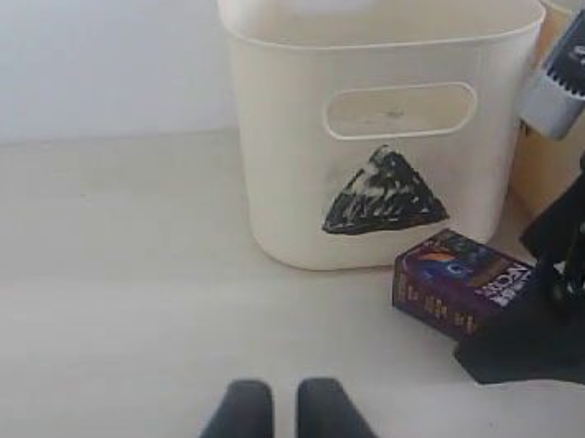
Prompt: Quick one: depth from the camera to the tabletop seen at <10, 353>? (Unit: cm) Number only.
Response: 42.5

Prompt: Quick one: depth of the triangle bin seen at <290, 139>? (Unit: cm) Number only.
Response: 43.2

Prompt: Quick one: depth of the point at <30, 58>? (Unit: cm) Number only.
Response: 63.6

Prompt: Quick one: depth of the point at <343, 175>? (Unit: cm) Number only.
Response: 44.3

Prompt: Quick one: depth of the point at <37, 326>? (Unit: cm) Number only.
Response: 44.5

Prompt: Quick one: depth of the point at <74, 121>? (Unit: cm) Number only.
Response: 66.4

